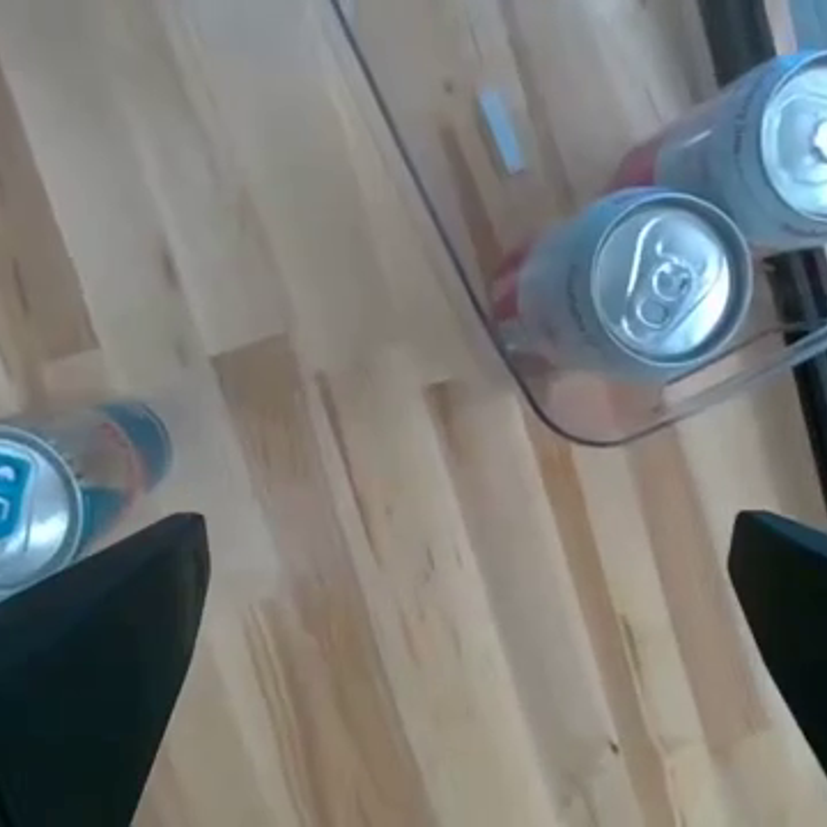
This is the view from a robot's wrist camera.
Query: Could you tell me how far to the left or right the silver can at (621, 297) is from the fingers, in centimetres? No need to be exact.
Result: Right 6 centimetres
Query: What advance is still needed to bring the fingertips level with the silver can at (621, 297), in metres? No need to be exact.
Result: 0.14 metres
